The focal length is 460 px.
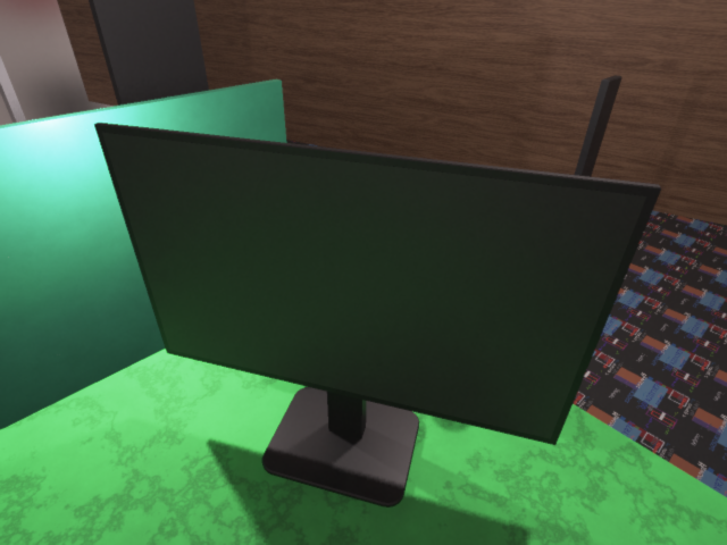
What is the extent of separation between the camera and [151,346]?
112.0cm

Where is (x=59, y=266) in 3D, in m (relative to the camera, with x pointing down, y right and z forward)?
(-0.012, -0.596, 0.894)

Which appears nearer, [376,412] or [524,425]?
[524,425]

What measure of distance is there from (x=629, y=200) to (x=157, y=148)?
0.484 m

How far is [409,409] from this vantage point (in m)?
0.634

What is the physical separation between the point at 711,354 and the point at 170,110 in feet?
6.698

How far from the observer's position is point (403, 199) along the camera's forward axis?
1.512 ft

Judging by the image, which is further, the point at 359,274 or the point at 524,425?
the point at 524,425

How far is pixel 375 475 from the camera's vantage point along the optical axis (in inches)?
26.34

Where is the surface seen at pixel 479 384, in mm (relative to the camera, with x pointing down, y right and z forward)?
(140, 146, 571)

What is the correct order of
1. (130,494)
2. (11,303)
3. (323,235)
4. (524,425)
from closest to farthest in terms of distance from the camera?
1. (323,235)
2. (524,425)
3. (130,494)
4. (11,303)

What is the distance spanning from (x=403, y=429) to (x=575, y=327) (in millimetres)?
354

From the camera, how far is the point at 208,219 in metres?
0.547

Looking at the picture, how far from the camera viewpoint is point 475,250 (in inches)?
18.51

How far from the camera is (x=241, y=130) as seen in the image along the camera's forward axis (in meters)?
1.044

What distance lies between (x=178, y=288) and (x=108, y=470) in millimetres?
305

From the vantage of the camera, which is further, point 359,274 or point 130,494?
point 130,494

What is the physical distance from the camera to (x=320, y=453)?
69.7cm

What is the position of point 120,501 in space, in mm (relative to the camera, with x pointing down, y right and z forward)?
(322, -342, 642)

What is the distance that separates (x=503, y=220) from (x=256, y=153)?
263 mm

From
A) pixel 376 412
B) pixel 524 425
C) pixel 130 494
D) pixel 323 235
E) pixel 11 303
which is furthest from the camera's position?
pixel 11 303

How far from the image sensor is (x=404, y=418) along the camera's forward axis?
75.3 cm

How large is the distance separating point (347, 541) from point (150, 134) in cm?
55.9
